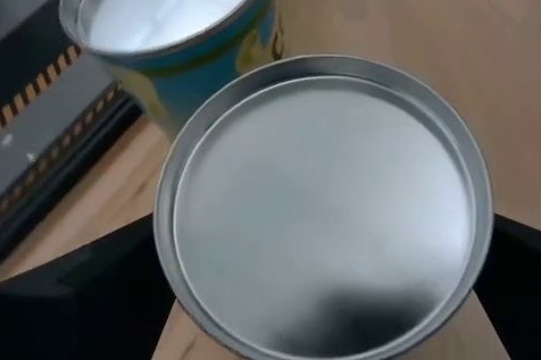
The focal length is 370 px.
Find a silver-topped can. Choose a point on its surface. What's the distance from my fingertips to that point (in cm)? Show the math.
Where the fingertips would meet: pixel (332, 223), depth: about 11.0 cm
Silver-topped can: pixel (324, 201), depth: about 8.7 cm
Ahead = object depth - fingertip depth = 8.7 - 11.0 = -2.3 cm
Right of the fingertips: about -0.4 cm
Down from the fingertips: about -0.9 cm
Total distance = sqrt(ahead^2 + right^2 + down^2) = sqrt((-2.3)^2 + (-0.4)^2 + (-0.9)^2) = 2.5 cm
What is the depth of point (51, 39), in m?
1.801
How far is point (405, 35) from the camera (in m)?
0.222
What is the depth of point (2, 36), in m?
1.860
